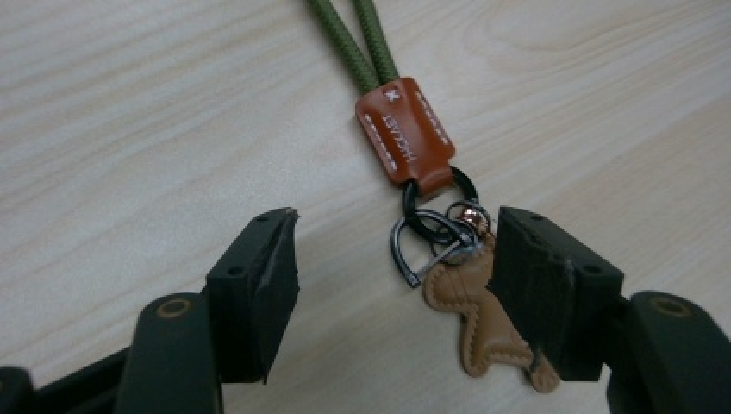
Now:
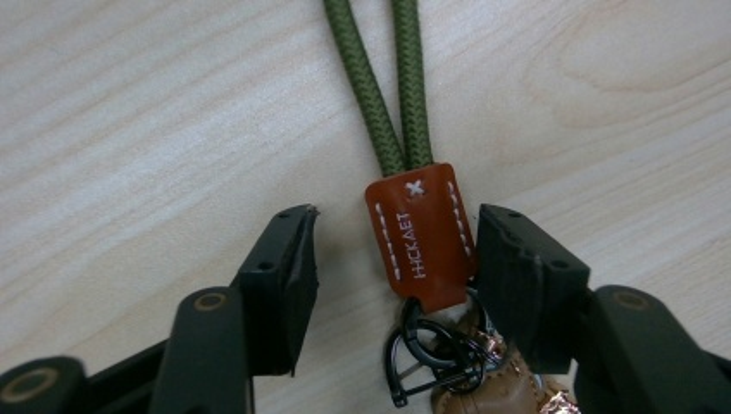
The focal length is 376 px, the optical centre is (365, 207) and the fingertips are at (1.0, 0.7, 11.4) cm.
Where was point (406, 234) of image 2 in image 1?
[393, 130]
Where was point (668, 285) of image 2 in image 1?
[608, 180]
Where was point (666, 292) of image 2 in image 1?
[606, 186]
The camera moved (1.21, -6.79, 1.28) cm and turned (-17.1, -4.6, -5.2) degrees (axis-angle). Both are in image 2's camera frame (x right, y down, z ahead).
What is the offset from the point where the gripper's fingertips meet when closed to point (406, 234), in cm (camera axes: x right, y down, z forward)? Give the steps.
Same point in image 1: (393, 130)
Lens distortion: small
With the camera's turn undone = (393, 130) rotated by (17.1, 4.6, 5.2) degrees = (442, 5)
Shift in y = 5 - 234 = -229 px
Pixels from centre = 5 - 207 = -202 px
Depth = (focal length · move down - pixels from centre · move ahead) / shift = (376 · (-6.79) - (-202) · 1.28) / (-229) = (-2553.04 - (-258.56)) / (-229) = -2294.48 / (-229) = 10.0 cm
Right of the camera = (x - centre x) · depth / focal length = (406 - 365) · 10.0 / 376 = 1.1 cm
Down from the camera = (y - centre y) · depth / focal length = (234 - 207) · 10.0 / 376 = 0.7 cm
From the fingertips = (right, down, depth) - fingertips = (1.1, 0.7, 10.0) - (1.0, 0.7, 11.4) = (0.1, 0.0, -1.4) cm
Is that point where the fingertips would close? yes
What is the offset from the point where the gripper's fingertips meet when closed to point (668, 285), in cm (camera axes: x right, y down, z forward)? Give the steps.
Same point in image 1: (608, 180)
Lens distortion: small
With the camera's turn undone = (608, 180) rotated by (17.1, 4.6, 5.2) degrees = (678, 83)
Shift in y = 83 - 285 = -202 px
Pixels from centre = 83 - 207 = -124 px
Depth = (focal length · move down - pixels from centre · move ahead) / shift = (376 · (-6.79) - (-124) · 1.28) / (-202) = (-2553.04 - (-158.72)) / (-202) = -2394.32 / (-202) = 11.9 cm
Right of the camera = (x - centre x) · depth / focal length = (668 - 365) · 11.9 / 376 = 9.6 cm
Down from the camera = (y - centre y) · depth / focal length = (285 - 207) · 11.9 / 376 = 2.5 cm
From the fingertips = (right, down, depth) - fingertips = (9.6, 2.5, 11.9) - (1.0, 0.7, 11.4) = (8.6, 1.8, 0.5) cm
Is that point where the fingertips would close? no
